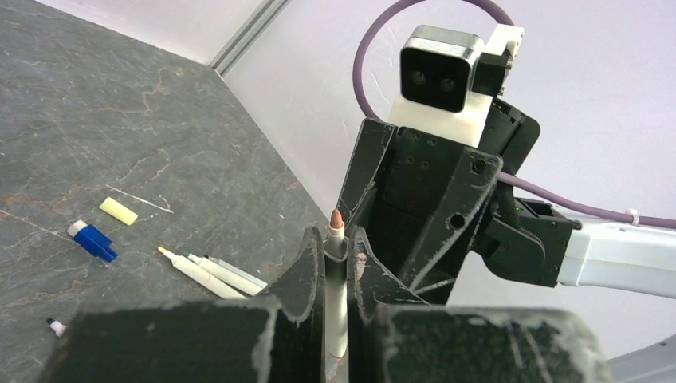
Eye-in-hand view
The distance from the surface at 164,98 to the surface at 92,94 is 11.9 centimeters.
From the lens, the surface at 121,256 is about 29.6 centimeters away.
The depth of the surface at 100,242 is 27.7 centimeters.
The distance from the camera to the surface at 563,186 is 58.9 centimeters.
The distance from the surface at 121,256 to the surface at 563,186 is 64.6 centimeters.
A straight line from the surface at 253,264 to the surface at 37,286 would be 21.5 centimeters long.
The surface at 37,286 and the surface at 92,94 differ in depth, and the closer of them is the surface at 37,286.
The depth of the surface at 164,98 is 51.3 centimeters.
